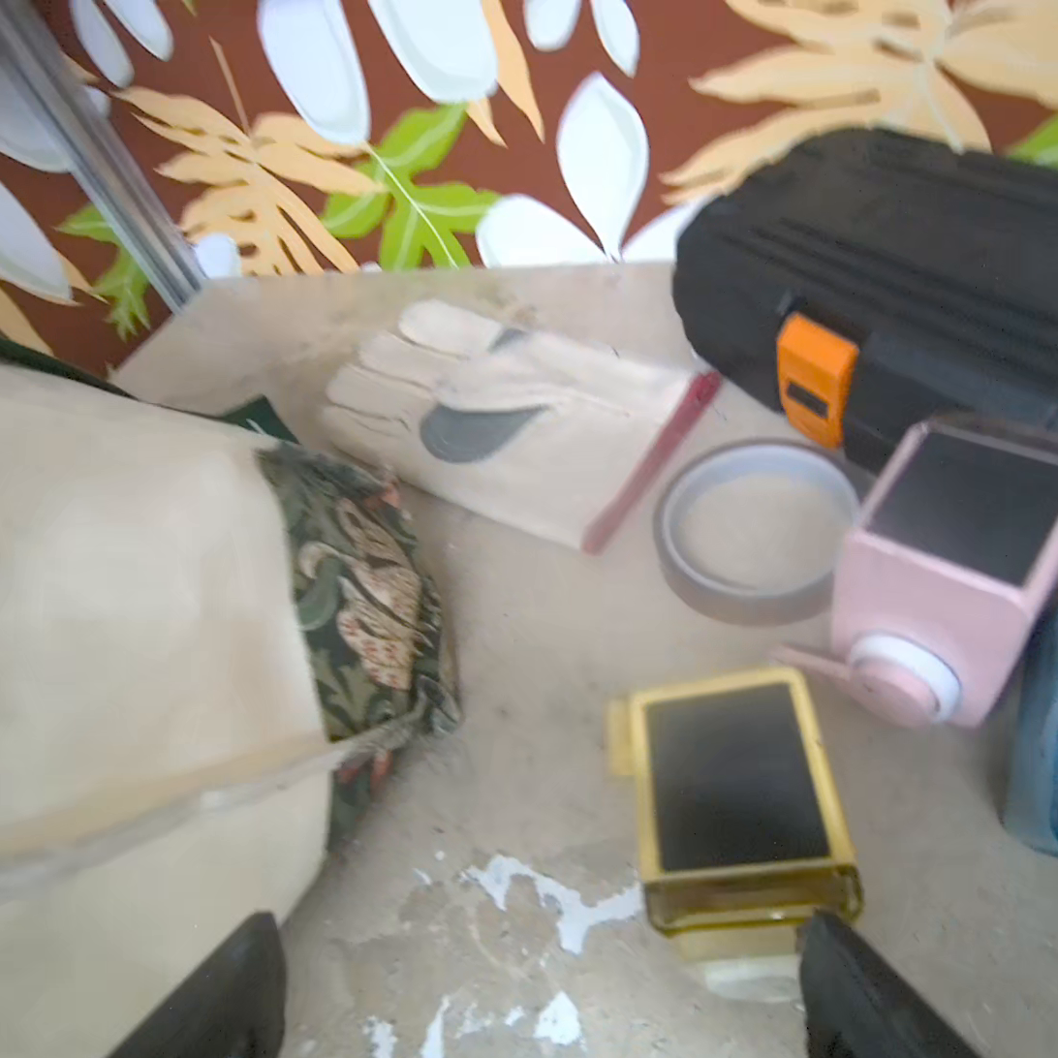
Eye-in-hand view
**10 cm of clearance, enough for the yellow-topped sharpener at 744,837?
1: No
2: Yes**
2

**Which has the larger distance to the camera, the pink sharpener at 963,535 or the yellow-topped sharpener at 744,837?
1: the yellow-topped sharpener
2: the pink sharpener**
2

